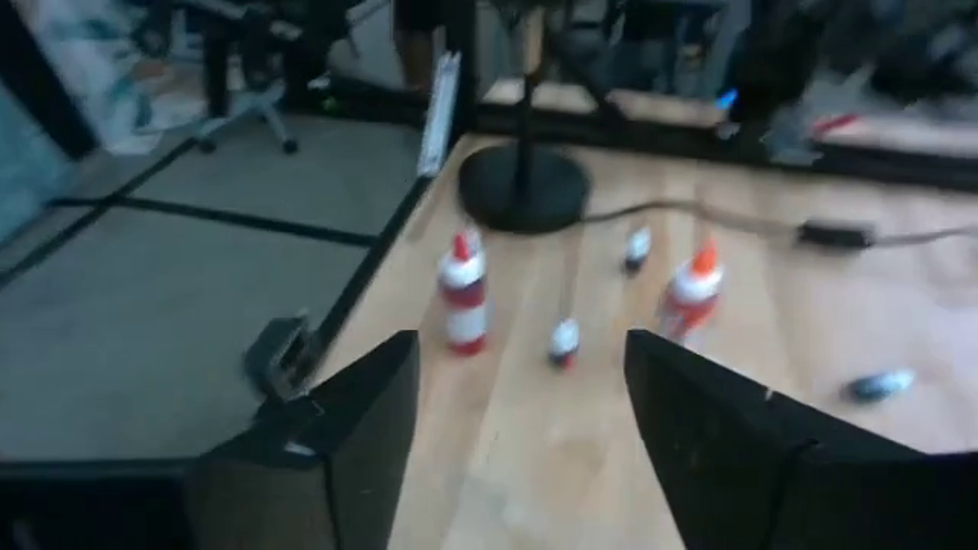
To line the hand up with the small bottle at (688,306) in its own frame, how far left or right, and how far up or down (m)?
Right: 0.13 m and down: 0.09 m
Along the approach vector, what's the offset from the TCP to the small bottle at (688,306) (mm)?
220 mm
